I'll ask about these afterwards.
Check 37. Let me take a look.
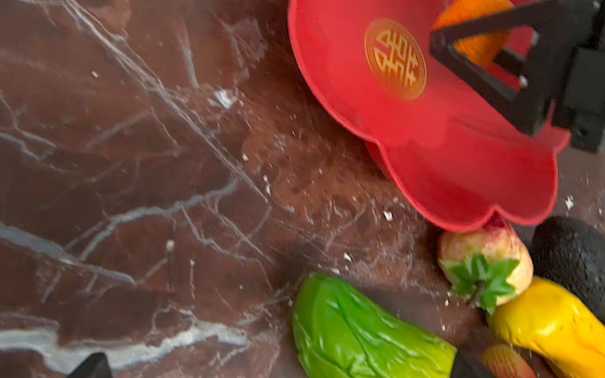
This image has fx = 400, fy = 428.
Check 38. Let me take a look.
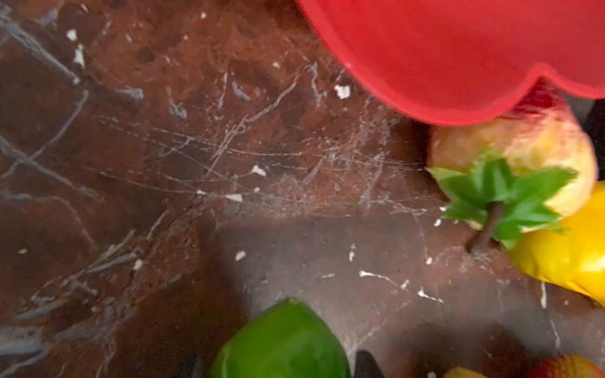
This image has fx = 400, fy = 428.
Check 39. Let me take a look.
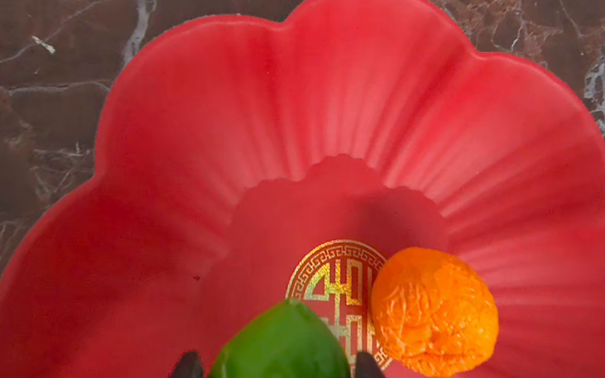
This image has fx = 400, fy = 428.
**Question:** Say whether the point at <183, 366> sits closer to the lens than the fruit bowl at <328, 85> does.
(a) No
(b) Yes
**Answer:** b

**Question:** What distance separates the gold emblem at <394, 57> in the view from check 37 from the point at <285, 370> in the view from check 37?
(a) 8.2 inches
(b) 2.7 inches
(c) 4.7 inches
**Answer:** a

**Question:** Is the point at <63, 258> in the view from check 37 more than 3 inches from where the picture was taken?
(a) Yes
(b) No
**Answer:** a

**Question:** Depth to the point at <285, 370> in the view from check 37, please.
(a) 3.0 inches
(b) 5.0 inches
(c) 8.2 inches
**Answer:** c

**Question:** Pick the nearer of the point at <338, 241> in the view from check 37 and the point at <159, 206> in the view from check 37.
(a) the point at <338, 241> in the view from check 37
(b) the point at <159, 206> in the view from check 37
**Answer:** b

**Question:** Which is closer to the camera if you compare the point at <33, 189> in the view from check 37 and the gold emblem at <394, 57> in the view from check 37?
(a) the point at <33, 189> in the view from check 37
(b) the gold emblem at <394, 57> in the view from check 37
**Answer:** a

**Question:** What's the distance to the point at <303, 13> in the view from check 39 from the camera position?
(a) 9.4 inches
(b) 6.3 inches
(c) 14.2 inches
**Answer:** b

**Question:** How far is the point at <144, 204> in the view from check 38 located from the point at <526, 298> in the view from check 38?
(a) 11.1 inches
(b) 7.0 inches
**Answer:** b

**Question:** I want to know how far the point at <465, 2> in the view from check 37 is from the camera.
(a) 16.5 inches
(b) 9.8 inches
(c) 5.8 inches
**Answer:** b

